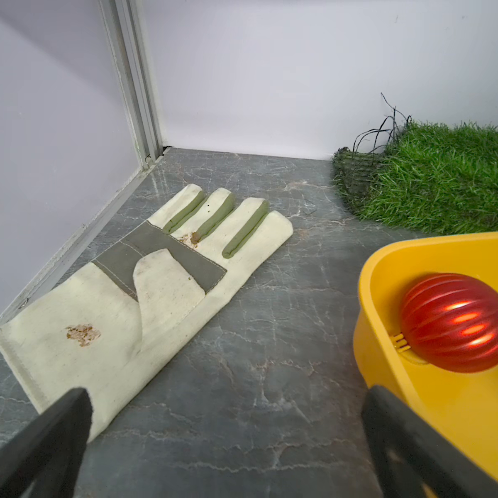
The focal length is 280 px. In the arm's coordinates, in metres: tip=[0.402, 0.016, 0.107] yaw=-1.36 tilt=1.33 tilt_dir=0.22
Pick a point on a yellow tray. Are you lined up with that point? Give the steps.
Yellow tray: at (491, 410)
Where the gripper would land if lowered straight down: (227, 477)
Gap right in the image ≈ 0.163 m
Gap up in the image ≈ 0.029 m
Image right, in the arm's axes = (cos(yaw), sin(yaw)) = (cos(-1.36), sin(-1.36)) = (0.209, -0.978)
Image up, in the arm's axes = (-sin(yaw), cos(yaw)) = (0.978, 0.209)
Move = gap right × image right + gap up × image up = 0.163 × (0.209, -0.978) + 0.029 × (0.978, 0.209) = (0.062, -0.153) m
Target = tip + move = (0.402, 0.016) + (0.062, -0.153) = (0.464, -0.137) m
Distance to move = √(0.062² + (-0.153)²) = 0.165 m
Lined up (within 0.02 m)? 0.165 ≥ 0.02, so no
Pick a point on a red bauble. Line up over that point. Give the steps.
Red bauble: at (455, 315)
Where the gripper would land if lowered straight down: (227, 477)
Gap right in the image ≈ 0.138 m
Gap up in the image ≈ 0.061 m
Image right, in the arm's axes = (cos(yaw), sin(yaw)) = (cos(-1.36), sin(-1.36)) = (0.209, -0.978)
Image up, in the arm's axes = (-sin(yaw), cos(yaw)) = (0.978, 0.209)
Move = gap right × image right + gap up × image up = 0.138 × (0.209, -0.978) + 0.061 × (0.978, 0.209) = (0.088, -0.122) m
Target = tip + move = (0.402, 0.016) + (0.088, -0.122) = (0.490, -0.106) m
Distance to move = √(0.088² + (-0.122)²) = 0.150 m
Lined up already (within 0.02 m)? 0.150 ≥ 0.02, so no
